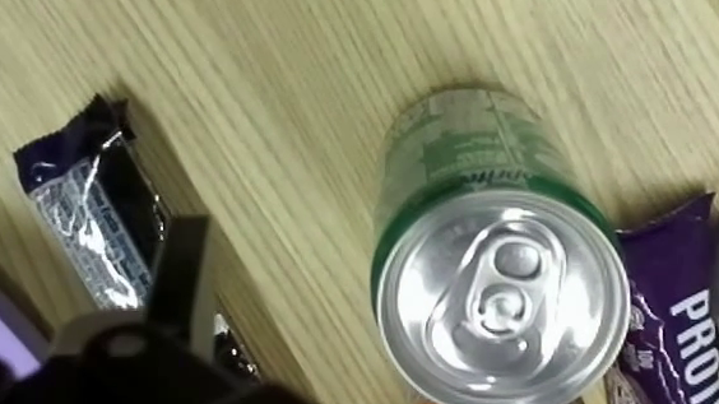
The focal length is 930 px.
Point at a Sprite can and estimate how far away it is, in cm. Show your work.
Position in the image: (499, 275)
Opposite edges: (375, 252), (617, 252)
Size in the image = 617 - 375 = 242 px
Physical size ~ 5.1 cm
Distance from the camera = focal length * physical size / size in the image = 930 * 5.1 / 242 = 19.6 cm
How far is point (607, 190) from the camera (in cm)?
29.9
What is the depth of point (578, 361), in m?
0.204
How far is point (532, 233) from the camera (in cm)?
19.8
